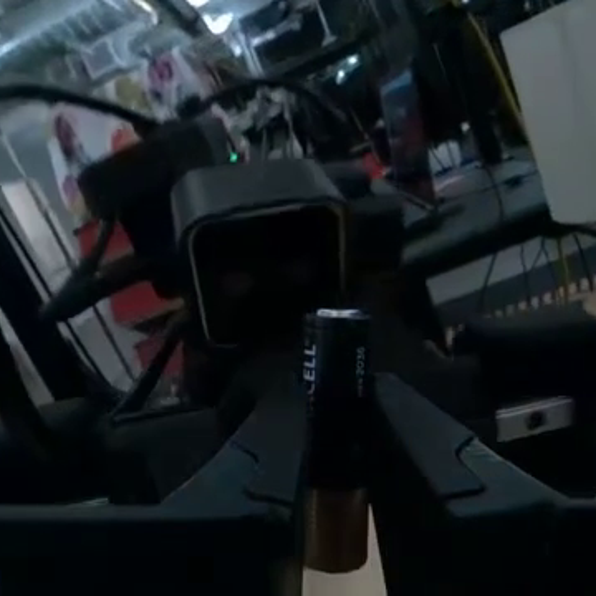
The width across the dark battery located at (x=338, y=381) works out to 1 cm.
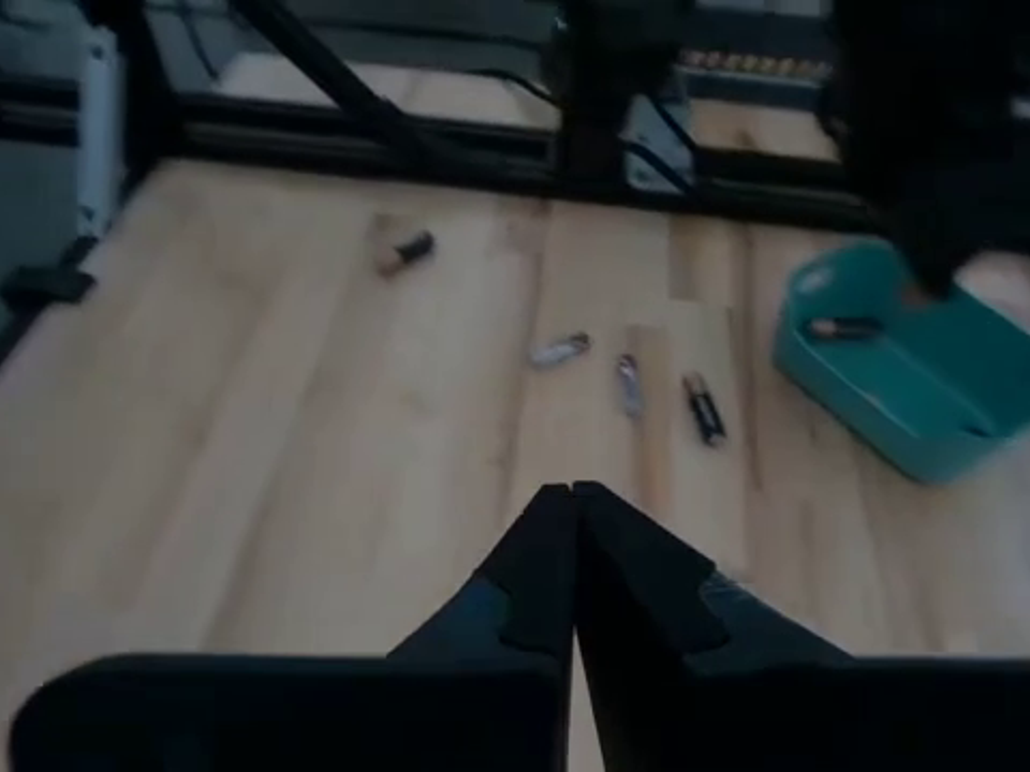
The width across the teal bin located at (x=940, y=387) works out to 16 cm.
